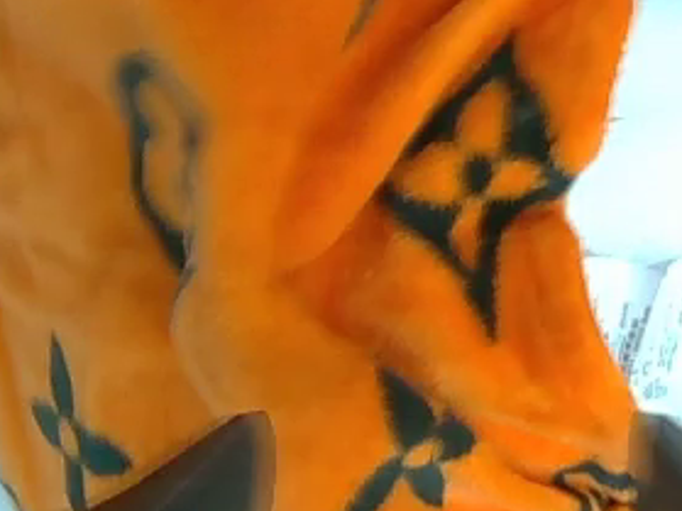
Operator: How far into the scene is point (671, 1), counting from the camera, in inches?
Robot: The depth is 10.3in.
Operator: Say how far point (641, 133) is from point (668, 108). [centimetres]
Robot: Estimated: 1.0cm.
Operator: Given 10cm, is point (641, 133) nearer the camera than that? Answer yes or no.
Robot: No
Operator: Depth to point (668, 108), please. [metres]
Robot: Somewhere near 0.264m.
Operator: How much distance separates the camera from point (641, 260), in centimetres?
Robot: It's 27.4cm away.
